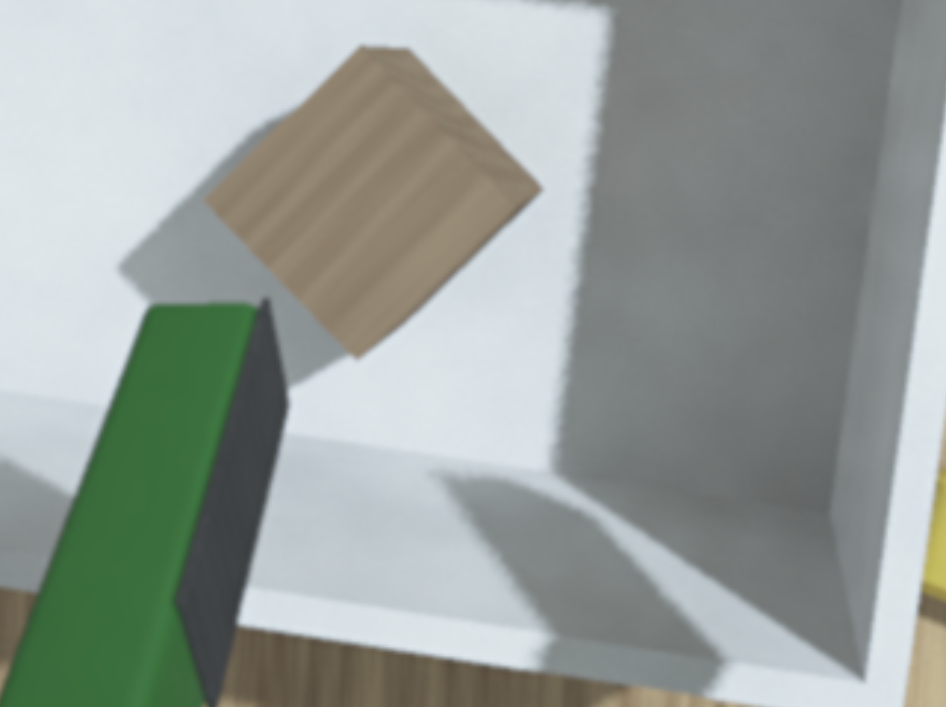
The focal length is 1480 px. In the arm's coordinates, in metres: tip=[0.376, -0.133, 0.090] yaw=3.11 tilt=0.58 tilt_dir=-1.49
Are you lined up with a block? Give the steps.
Block: at (372, 195)
Spot straight below the gripper: (671, 233)
Error right in the picture: about -0.048 m
Error up in the picture: about 0.011 m
Picture right, in the arm's axes = (cos(yaw), sin(yaw)) = (cos(3.11), sin(3.11)) = (-1.000, 0.032)
Picture up, in the arm's axes = (-sin(yaw), cos(yaw)) = (-0.032, -1.000)
Move = error right * picture right + error up * picture up = -0.048 * (-1.000, 0.032) + 0.011 * (-0.032, -1.000) = (0.048, -0.013) m
New position = tip + move = (0.376, -0.133) + (0.048, -0.013) = (0.424, -0.146) m
Distance to move = sqrt(0.048^2 + (-0.013)^2) = 0.050 m
Lined up (within 0.02 m)? 0.050 >= 0.02, so no
